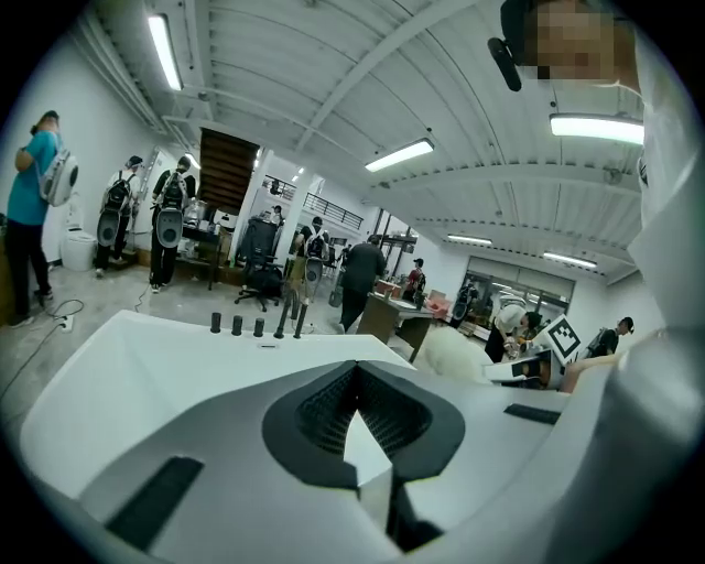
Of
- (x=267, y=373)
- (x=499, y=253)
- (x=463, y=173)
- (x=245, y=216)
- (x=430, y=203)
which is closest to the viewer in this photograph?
(x=267, y=373)

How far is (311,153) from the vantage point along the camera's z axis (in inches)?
106.77

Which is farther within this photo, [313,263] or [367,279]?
[313,263]

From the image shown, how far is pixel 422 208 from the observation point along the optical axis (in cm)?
388.1

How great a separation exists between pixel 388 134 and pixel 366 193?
179.3cm

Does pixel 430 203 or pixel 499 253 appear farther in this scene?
pixel 499 253

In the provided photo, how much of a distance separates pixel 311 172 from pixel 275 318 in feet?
9.04

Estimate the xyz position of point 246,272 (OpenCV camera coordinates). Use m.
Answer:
(-1.521, -0.110, 2.090)

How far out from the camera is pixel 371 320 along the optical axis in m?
1.78

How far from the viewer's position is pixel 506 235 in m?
3.18

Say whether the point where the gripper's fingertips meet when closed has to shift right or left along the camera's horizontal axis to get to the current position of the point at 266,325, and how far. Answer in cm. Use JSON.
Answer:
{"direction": "left", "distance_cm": 109.4}

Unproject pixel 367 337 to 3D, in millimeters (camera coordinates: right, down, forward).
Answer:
(87, 398, 1119)

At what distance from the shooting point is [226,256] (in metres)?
2.59

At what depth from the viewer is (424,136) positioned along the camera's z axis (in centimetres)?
164.9

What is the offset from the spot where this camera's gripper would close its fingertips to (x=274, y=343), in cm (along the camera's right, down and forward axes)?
(-39.2, 24.8, 61.7)

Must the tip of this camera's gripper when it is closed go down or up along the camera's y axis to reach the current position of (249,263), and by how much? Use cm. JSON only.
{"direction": "up", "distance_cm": 28.8}

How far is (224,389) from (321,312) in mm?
2325

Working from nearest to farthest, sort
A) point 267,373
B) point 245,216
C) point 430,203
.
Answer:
point 267,373, point 245,216, point 430,203

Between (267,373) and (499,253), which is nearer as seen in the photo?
(267,373)

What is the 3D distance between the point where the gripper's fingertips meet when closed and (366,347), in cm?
104.0

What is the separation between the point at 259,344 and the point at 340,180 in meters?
3.60

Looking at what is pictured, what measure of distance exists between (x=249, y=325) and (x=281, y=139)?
10.174ft

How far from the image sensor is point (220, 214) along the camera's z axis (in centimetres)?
285.6

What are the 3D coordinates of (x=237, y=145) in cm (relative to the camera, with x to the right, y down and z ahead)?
(-238.0, -273.3, 239.4)

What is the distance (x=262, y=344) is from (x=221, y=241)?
2696 millimetres

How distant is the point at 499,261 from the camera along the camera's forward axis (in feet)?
14.08

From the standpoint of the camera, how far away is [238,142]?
7.786ft
